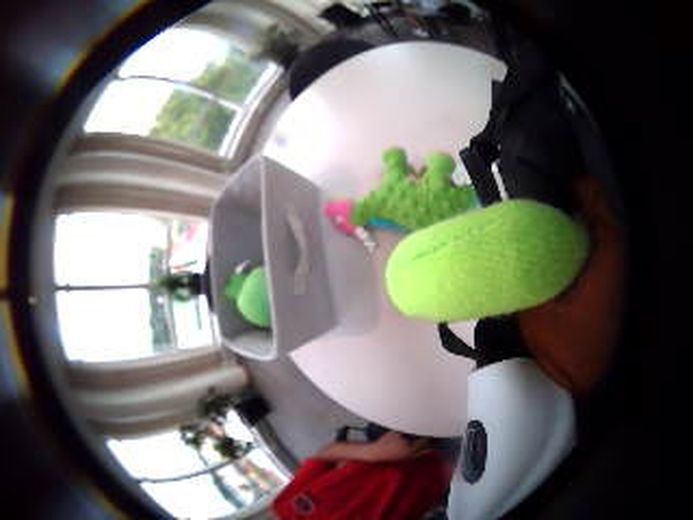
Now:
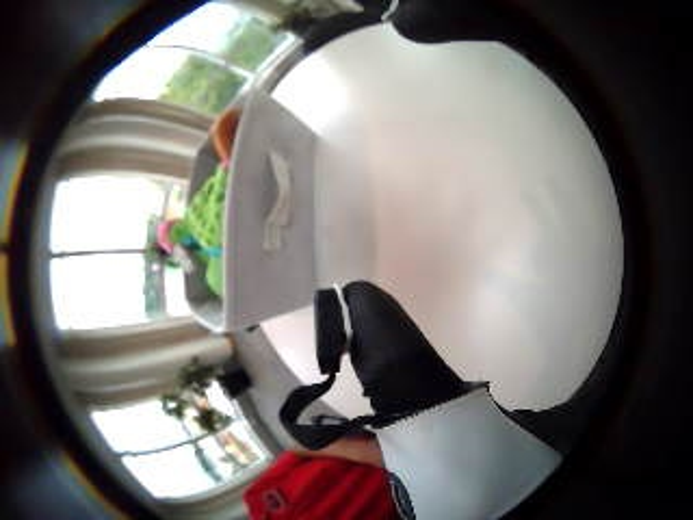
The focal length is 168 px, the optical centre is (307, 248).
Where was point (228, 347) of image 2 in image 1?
[243, 377]
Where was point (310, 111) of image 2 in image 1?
[311, 165]
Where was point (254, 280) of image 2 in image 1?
[291, 319]
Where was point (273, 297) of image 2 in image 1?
[305, 329]
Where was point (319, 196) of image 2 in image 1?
[328, 242]
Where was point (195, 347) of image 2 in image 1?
[211, 378]
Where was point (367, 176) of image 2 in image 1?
hidden
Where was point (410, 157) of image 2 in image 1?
hidden
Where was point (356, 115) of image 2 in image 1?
[351, 171]
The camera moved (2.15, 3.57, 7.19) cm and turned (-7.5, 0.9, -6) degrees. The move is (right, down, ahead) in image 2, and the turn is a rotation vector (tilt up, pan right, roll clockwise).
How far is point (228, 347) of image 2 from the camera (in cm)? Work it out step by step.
Same point in image 1: (243, 377)
Lens distortion: too large to triangulate
Depth ≈ 206.1 cm
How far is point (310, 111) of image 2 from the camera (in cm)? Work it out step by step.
Same point in image 1: (311, 165)
Lens distortion: too large to triangulate
Depth ≈ 30.1 cm
